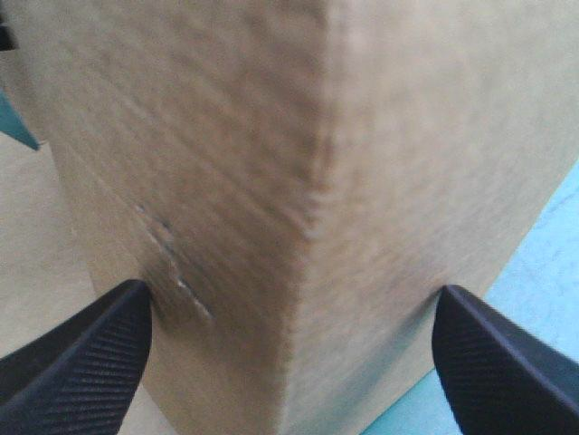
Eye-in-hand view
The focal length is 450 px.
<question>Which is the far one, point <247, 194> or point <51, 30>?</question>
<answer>point <51, 30></answer>
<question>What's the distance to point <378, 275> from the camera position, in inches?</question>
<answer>3.4 inches</answer>
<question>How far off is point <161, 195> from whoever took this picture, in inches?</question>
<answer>3.5 inches</answer>
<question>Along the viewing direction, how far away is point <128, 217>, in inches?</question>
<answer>4.3 inches</answer>
